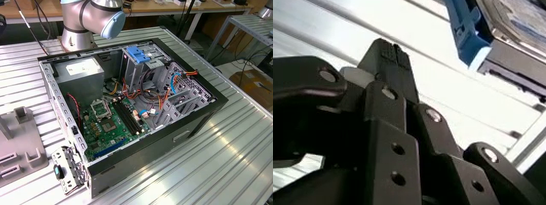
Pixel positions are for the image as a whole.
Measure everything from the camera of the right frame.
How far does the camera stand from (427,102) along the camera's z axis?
42.2cm

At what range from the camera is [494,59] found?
21.9 centimetres

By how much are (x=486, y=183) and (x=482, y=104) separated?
32.9 centimetres

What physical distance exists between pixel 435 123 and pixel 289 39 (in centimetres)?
28.2

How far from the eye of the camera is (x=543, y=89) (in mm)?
233

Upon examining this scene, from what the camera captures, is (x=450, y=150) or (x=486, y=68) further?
(x=486, y=68)

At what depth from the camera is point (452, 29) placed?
252mm

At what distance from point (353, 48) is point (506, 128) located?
0.185 metres

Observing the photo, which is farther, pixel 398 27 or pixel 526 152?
pixel 526 152

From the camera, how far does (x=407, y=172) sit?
0.089m

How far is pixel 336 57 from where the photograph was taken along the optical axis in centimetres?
38.8

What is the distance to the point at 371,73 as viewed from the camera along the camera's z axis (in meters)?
0.148

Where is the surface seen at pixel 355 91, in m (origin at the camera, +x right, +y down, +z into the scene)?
(-0.017, -0.003, 0.128)

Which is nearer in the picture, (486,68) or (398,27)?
(486,68)

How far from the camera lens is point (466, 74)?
407 mm

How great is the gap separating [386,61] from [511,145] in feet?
1.097

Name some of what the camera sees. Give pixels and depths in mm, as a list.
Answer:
- disk (531, 21): 275 mm

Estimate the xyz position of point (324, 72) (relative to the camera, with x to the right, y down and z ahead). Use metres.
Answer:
(-0.025, -0.009, 0.118)
